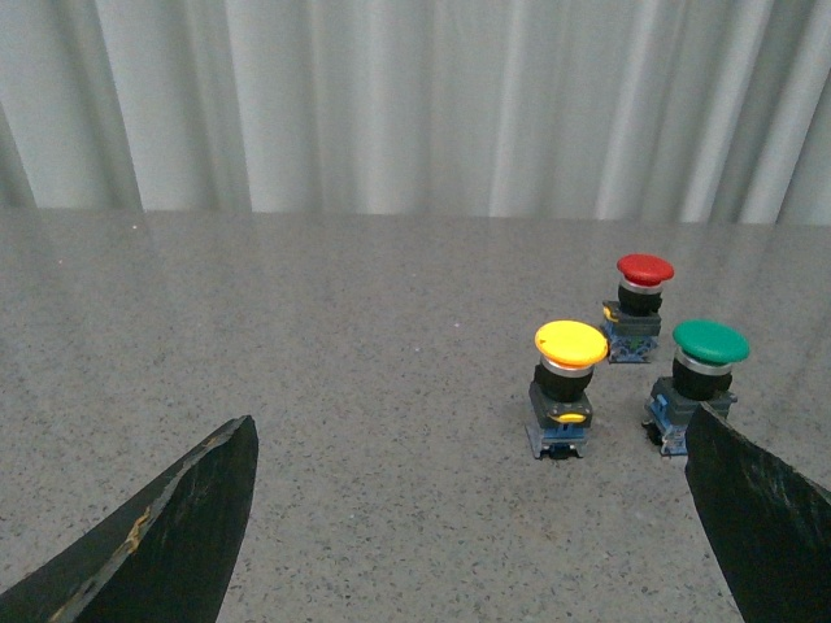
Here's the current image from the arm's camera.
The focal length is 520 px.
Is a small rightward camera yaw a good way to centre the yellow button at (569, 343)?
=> Yes
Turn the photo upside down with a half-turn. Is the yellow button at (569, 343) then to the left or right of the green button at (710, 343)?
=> Right
